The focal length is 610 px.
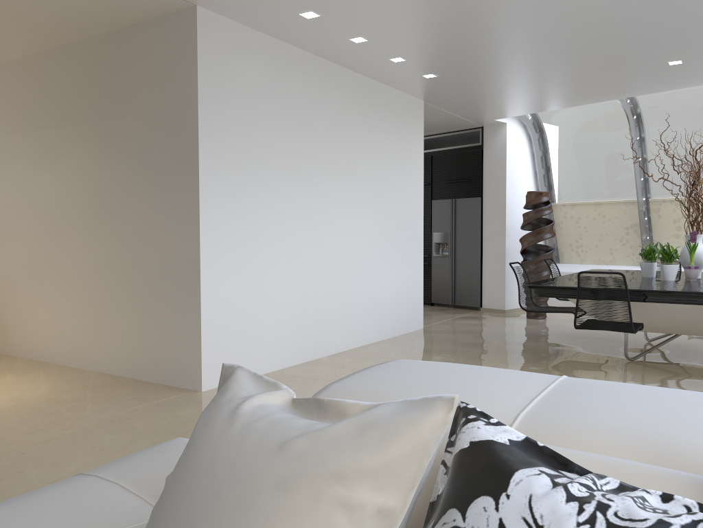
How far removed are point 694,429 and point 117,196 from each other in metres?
4.89

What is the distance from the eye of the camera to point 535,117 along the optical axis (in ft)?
31.5

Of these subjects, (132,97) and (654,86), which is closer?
(132,97)

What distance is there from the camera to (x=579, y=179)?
9.62 m

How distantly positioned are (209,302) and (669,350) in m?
4.71

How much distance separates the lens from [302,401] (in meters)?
1.03

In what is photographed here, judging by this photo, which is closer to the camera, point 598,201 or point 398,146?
point 398,146

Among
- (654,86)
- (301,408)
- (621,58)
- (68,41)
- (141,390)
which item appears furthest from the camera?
(654,86)

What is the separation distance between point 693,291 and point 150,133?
4.40 m

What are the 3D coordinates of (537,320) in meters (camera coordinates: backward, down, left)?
(-8.55, 0.80, -2.61)

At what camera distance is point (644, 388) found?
1.30 metres

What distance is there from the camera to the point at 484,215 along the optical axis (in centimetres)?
957

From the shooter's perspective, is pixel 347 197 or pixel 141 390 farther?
pixel 347 197

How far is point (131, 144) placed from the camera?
16.4 feet

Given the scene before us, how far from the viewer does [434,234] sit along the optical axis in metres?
10.3

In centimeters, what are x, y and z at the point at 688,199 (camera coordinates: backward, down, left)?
(-591, -63, -327)

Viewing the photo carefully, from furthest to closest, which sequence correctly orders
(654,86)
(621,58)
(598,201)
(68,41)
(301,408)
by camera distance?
(598,201) > (654,86) > (621,58) > (68,41) > (301,408)

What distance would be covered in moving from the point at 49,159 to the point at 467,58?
4060 millimetres

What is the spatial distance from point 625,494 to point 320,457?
0.37 meters

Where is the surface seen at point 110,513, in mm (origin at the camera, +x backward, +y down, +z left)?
(-1552, 636, 613)

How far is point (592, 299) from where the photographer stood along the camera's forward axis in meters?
5.06

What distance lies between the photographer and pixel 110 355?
17.2 ft

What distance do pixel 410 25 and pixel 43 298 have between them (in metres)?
4.17
